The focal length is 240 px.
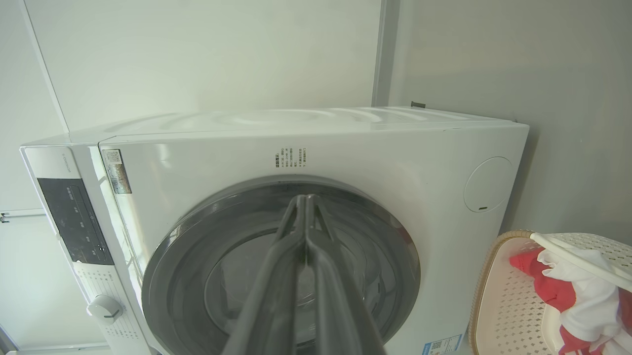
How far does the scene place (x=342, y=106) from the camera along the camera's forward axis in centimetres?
98.4

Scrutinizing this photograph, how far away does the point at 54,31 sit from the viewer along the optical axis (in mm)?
719

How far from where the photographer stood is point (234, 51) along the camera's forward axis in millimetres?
841

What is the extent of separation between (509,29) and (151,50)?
101.5 cm

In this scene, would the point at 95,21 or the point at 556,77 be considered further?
the point at 95,21

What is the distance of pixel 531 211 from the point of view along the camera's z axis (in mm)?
467

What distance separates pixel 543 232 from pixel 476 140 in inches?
8.88

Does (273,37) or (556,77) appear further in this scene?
(273,37)

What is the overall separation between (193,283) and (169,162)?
0.22m

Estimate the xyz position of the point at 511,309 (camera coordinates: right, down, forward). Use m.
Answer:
(0.361, 0.211, 0.435)

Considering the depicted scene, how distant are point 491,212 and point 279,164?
1.433 feet

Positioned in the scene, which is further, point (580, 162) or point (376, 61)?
point (376, 61)

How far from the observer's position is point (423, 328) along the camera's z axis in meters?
0.59

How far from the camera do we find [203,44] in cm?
81.5

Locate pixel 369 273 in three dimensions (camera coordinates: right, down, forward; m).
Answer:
(0.106, 0.157, 0.484)

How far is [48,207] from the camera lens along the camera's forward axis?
0.38 m

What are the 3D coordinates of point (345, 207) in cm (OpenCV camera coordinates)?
(4.8, 1.9, 39.3)

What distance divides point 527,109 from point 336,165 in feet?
1.32

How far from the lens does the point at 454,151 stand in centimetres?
42.6

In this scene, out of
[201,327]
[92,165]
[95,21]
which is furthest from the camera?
[95,21]

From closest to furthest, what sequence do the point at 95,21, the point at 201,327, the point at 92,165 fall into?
the point at 92,165, the point at 201,327, the point at 95,21

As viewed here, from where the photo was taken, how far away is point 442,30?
683 millimetres

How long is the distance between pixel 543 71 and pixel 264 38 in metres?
0.80
